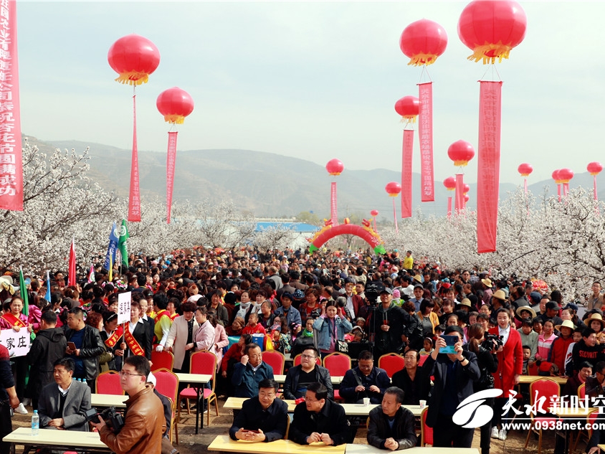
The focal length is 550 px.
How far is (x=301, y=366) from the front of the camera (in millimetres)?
6945

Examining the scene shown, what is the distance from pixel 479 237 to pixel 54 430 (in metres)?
9.46

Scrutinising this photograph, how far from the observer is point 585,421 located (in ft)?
21.5

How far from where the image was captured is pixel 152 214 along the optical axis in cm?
3423

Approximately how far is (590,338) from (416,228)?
44.2 m

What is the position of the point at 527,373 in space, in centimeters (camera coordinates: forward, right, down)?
(872, 355, 231)

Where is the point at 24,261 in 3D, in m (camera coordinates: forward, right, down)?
(13.42, -6.73, 0.83)

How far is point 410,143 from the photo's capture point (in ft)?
67.9

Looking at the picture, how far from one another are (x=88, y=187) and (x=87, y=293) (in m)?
8.51

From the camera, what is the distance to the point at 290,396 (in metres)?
6.80

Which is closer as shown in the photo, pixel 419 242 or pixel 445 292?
pixel 445 292

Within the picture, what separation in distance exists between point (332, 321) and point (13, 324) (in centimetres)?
477

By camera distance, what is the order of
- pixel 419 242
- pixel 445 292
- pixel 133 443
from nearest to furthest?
pixel 133 443 < pixel 445 292 < pixel 419 242

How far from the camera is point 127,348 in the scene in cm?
840

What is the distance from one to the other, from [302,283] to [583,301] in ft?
23.6

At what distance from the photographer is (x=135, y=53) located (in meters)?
13.4

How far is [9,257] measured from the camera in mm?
13111

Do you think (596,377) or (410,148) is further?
(410,148)

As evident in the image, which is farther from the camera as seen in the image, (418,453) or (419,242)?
(419,242)

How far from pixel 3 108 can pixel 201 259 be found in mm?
16241

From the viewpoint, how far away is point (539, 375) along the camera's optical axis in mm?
8557

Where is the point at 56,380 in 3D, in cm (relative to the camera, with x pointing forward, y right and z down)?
(581, -259, 161)

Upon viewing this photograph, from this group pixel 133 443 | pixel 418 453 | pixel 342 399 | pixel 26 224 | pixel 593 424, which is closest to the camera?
pixel 133 443
